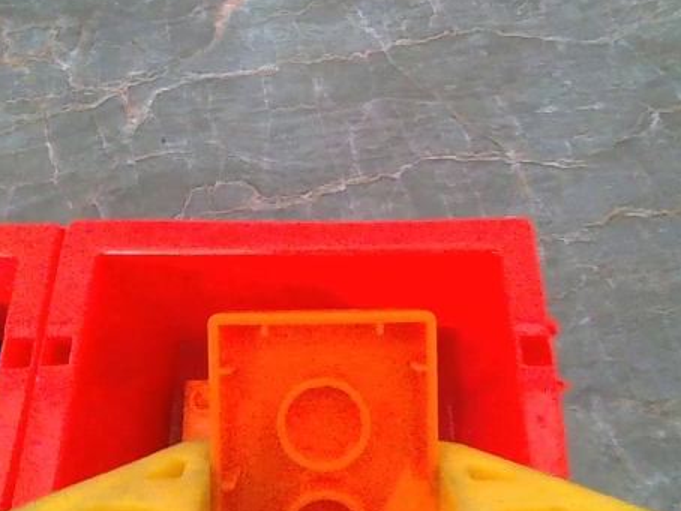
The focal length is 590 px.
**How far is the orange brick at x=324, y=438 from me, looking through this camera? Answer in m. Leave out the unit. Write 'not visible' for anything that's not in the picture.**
0.087

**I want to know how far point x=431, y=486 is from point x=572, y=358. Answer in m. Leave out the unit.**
0.147

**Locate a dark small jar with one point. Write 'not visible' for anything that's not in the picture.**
not visible

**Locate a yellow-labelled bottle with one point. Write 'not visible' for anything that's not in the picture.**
not visible

